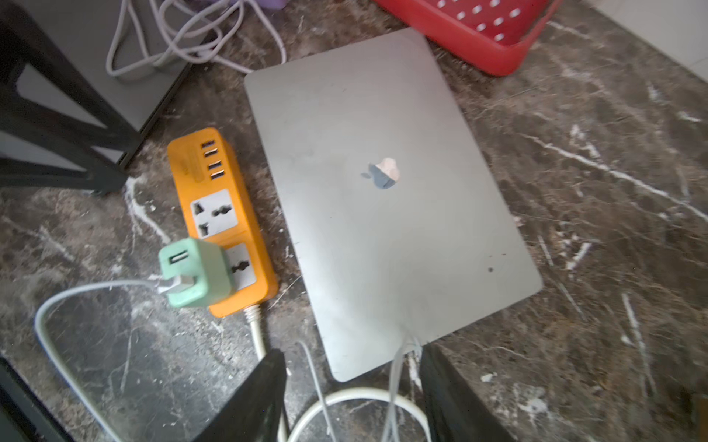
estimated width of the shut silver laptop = 21.0cm
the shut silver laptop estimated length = 30.2cm
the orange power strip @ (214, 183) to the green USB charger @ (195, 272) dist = 9.0cm
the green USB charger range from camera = 16.3cm
